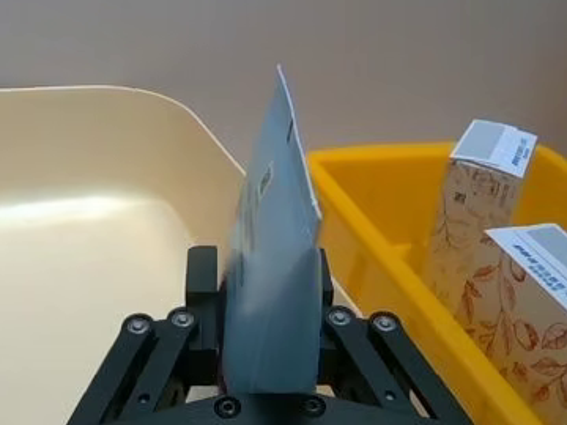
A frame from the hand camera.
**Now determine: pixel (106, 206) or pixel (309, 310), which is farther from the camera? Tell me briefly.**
Pixel (106, 206), I'd say.

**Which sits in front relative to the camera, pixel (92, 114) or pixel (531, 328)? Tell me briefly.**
Should be pixel (531, 328).

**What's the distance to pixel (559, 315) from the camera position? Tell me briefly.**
Around 22.5 cm.

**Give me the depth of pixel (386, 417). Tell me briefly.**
Close to 12.3 cm.

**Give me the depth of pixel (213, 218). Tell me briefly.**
34.1 cm from the camera.

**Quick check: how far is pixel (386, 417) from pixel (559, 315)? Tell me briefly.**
12.7 cm or so.

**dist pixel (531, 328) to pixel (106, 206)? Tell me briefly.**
About 25.9 cm, straight-line.

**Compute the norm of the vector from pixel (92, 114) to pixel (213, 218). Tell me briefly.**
About 10.3 cm, straight-line.

